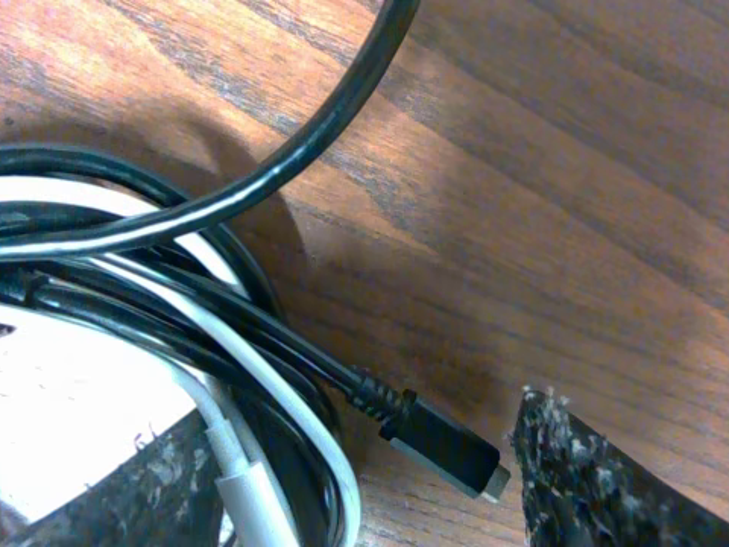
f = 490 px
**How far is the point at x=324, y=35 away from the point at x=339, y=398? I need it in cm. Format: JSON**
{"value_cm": 7.2}

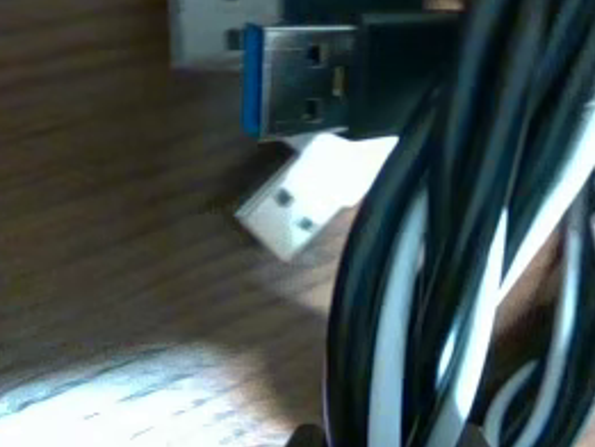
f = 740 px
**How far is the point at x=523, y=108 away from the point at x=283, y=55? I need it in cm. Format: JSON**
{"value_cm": 2.9}

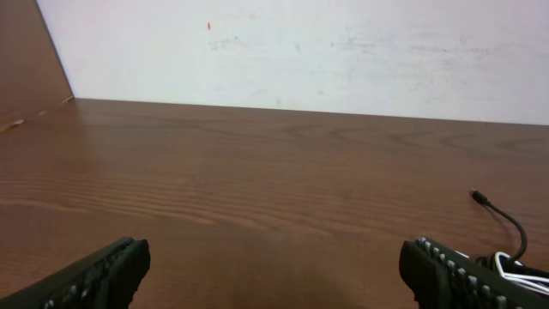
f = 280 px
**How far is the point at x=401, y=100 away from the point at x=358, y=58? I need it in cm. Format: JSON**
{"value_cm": 13.2}

